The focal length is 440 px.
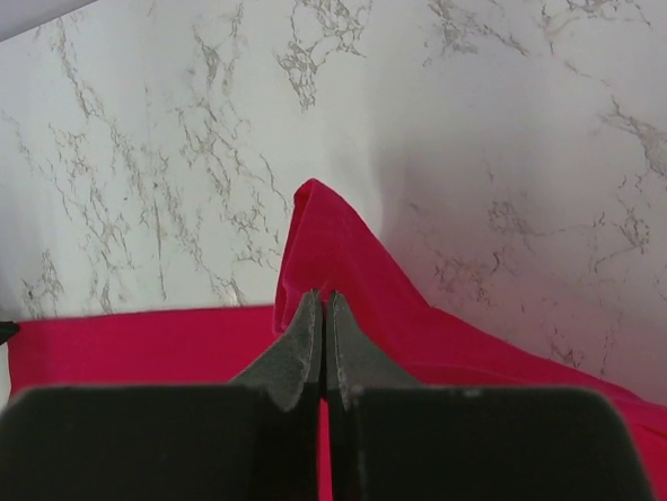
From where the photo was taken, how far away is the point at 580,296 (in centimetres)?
24.7

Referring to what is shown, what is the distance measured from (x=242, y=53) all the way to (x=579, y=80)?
0.754ft

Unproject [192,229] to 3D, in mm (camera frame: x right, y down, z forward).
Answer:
(-114, -17, 357)

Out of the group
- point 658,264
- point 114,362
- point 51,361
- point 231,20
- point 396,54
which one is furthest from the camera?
point 51,361

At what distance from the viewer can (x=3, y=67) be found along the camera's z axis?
448 millimetres

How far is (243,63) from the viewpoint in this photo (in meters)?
0.33

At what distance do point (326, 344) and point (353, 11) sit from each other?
26.3cm

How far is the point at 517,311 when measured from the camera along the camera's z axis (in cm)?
26.1

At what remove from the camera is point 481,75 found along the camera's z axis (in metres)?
0.26

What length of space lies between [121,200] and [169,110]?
93 mm

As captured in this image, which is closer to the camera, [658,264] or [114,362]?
[658,264]

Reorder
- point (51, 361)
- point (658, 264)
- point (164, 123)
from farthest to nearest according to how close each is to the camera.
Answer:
point (51, 361) > point (164, 123) > point (658, 264)

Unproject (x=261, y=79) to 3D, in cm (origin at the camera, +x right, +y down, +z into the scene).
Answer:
(-5.3, -12.7, 32.4)

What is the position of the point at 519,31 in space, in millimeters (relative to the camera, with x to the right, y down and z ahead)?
(108, -127, 252)

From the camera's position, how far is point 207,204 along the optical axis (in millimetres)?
350

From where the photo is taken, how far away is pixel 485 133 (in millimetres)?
263

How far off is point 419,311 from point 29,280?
1.323ft

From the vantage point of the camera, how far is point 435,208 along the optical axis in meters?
0.28

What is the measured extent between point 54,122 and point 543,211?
43.7cm

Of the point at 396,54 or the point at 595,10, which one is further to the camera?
the point at 396,54

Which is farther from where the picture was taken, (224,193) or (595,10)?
(224,193)

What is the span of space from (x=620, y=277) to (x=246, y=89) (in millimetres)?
275

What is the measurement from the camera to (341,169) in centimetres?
30.2
